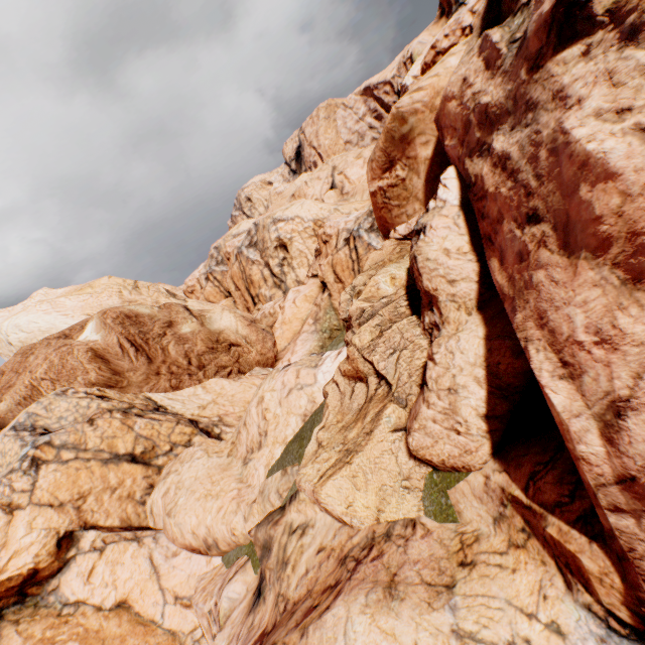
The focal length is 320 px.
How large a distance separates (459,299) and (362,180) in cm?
5625

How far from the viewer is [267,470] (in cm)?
1156

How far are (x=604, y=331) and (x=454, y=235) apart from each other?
3.18 m

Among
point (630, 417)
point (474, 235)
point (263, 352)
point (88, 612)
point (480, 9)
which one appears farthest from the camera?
point (480, 9)

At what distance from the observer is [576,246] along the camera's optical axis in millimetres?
3205

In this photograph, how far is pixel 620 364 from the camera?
280 cm

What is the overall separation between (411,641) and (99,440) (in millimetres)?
16077

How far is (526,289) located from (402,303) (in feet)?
11.3

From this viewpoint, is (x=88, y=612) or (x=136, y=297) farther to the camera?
(x=136, y=297)

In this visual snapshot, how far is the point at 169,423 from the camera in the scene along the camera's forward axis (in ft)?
56.9

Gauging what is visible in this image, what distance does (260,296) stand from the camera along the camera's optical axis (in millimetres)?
47812

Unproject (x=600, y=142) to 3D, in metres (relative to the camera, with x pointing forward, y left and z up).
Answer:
(2.97, -2.56, 1.66)

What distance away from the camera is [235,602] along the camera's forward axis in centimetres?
873

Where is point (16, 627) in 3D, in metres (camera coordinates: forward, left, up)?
(11.02, 10.45, -10.41)

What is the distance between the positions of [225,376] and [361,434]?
19.8 meters

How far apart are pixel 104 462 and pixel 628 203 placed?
1868cm

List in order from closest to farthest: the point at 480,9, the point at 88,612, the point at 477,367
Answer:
1. the point at 477,367
2. the point at 88,612
3. the point at 480,9

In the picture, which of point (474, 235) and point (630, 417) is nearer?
point (630, 417)

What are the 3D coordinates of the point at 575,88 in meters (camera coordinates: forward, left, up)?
(3.42, -2.68, 2.48)

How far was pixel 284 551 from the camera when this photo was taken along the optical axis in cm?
756

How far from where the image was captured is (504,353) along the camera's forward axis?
4781 mm

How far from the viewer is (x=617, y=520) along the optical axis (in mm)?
2928

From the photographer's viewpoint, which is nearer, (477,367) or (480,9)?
(477,367)
